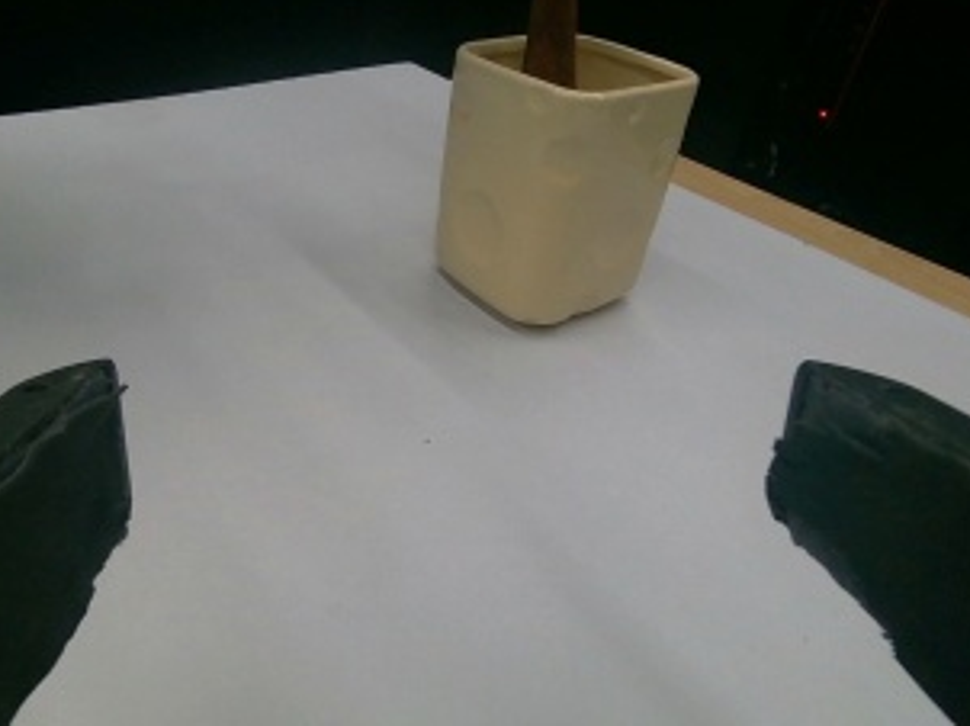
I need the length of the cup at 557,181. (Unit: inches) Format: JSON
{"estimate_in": 5.4}
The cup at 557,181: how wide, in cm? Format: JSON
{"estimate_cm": 9.4}
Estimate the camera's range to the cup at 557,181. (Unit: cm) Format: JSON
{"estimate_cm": 27.4}
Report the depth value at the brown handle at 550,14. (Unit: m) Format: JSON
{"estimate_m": 0.289}
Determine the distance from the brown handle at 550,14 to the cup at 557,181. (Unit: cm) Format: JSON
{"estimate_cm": 7.4}
